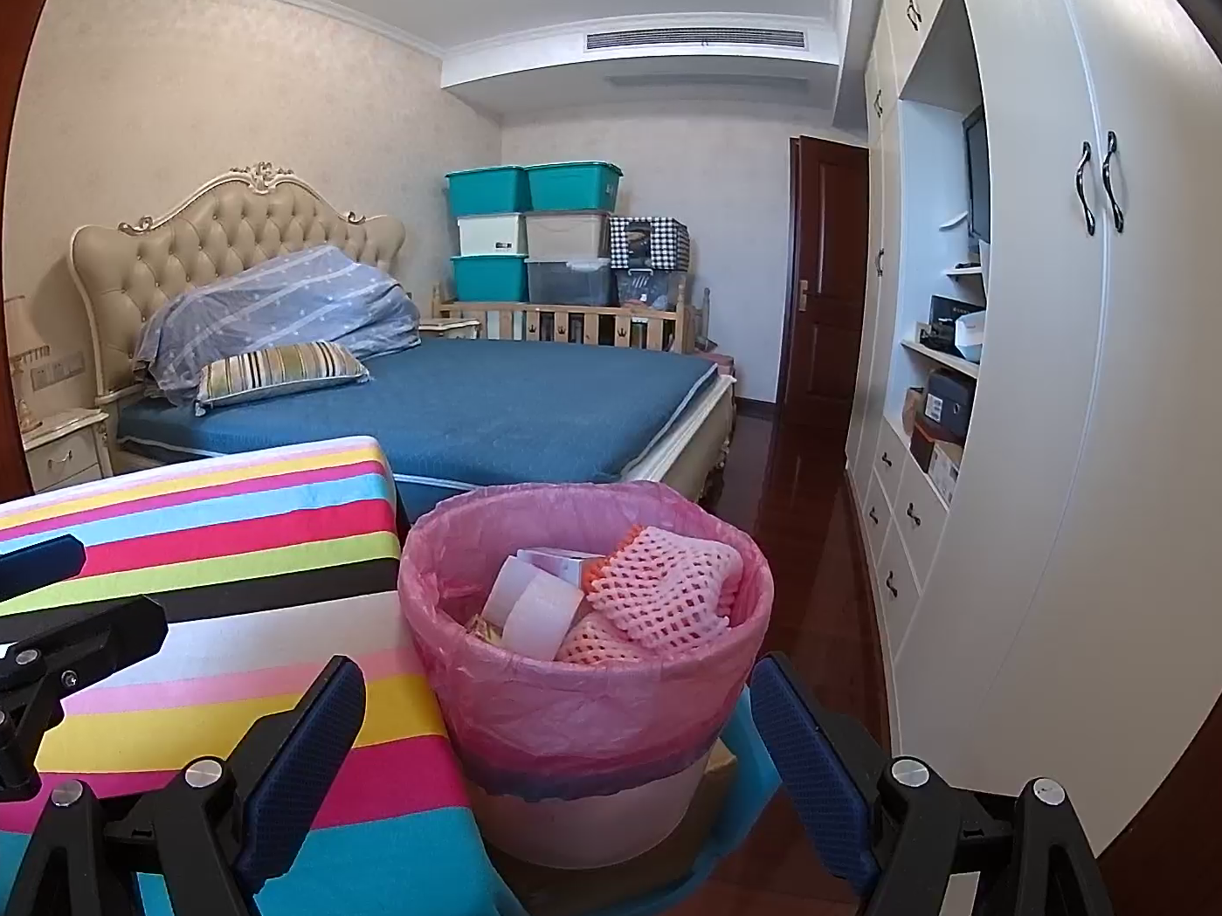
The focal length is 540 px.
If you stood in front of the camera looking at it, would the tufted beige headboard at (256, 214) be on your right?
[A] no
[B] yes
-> [B] yes
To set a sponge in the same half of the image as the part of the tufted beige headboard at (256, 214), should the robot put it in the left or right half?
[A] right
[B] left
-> [B] left
